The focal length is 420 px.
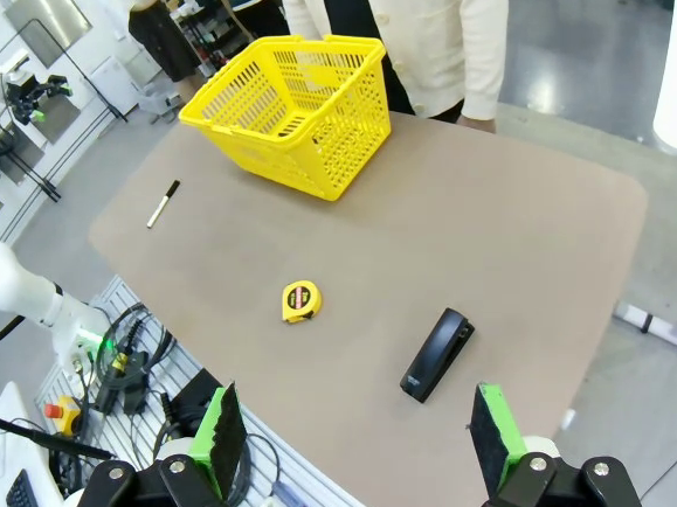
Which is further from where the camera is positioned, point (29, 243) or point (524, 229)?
point (29, 243)

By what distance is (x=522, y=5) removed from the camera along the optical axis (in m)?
2.466

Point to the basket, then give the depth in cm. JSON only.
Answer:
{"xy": [329, 147], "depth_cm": 64.0}

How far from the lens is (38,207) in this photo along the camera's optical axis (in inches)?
143.15

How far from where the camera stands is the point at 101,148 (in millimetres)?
3675

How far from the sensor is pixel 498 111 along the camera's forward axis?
6.517 feet

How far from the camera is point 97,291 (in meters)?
2.436

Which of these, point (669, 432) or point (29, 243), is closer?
point (669, 432)

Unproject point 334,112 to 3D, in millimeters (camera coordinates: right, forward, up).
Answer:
(-6, 613, 211)

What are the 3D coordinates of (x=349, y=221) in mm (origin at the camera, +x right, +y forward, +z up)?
(17, 703, 53)

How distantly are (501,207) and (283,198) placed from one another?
1.308 feet

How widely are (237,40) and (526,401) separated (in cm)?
337.8

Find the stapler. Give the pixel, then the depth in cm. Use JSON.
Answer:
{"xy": [436, 354], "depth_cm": 48.1}

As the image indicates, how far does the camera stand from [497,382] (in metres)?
0.477

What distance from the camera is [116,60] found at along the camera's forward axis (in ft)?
11.678

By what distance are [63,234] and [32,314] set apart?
279.7 centimetres

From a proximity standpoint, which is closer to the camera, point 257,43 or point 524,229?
point 524,229

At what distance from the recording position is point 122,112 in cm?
385.8

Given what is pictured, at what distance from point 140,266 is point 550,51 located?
2.426 metres
